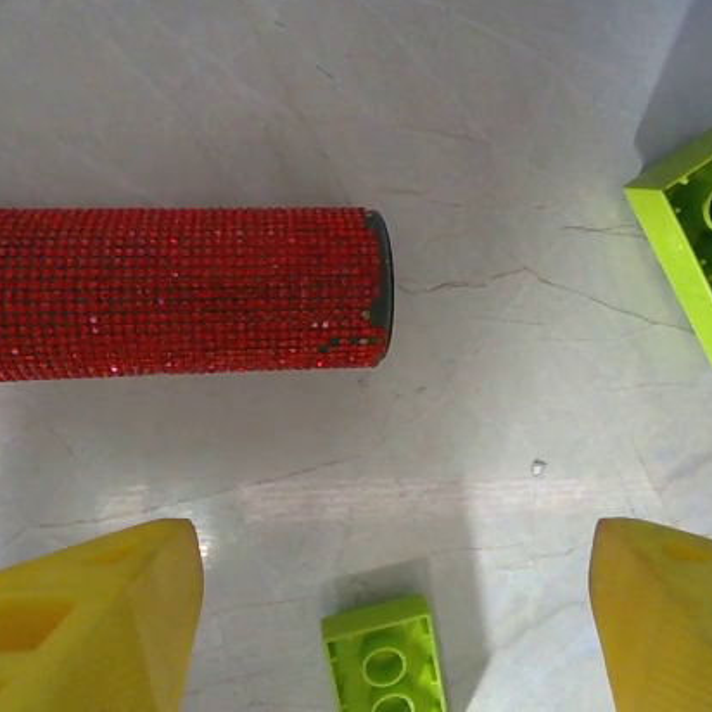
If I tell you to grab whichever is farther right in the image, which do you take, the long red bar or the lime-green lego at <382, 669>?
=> the lime-green lego
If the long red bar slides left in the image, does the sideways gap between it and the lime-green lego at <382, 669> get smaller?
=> no
